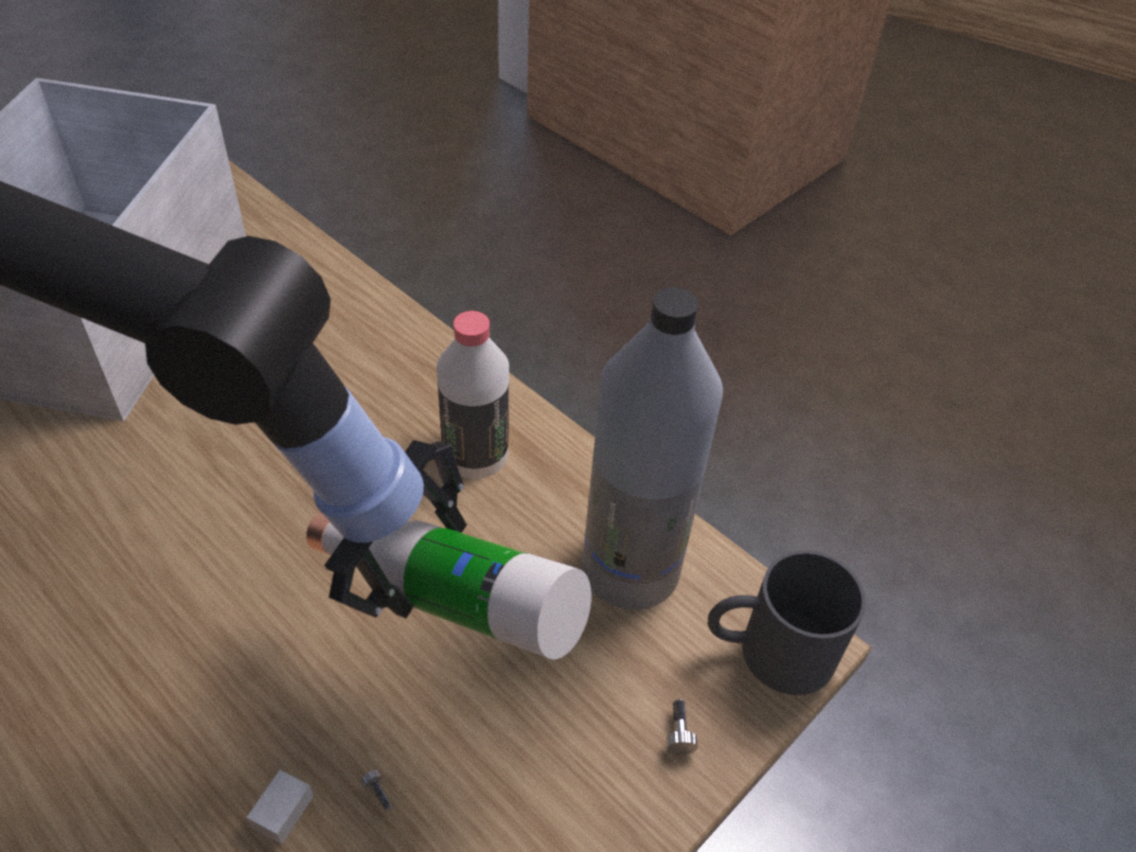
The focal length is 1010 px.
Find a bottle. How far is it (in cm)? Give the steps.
Pixel: (649, 456)
Endpoints: (595, 442), (708, 454)
Span in the image = sqrt((708 - 595)^2 + (454 - 442)^2) = 114 px
Real span ≈ 8.3 cm
Depth = focal length * real span / span in the image = 1010 * 8.3 / 114 = 73.5 cm
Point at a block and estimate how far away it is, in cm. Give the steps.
Pixel: (280, 807)
Endpoints: (262, 794), (299, 818)
Span in the image = sqrt((299 - 262)^2 + (818 - 794)^2) = 44 px
Real span ≈ 3.1 cm
Depth = focal length * real span / span in the image = 1010 * 3.1 / 44 = 71.2 cm
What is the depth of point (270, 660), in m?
0.823
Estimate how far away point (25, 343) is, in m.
0.925
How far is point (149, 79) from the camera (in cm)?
272.5
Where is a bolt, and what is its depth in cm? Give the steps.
Pixel: (374, 784)
Endpoints: (368, 772), (387, 810)
Span in the image = sqrt((387 - 368)^2 + (810 - 772)^2) = 42 px
Real span ≈ 3.1 cm
Depth = focal length * real span / span in the image = 1010 * 3.1 / 42 = 74.5 cm
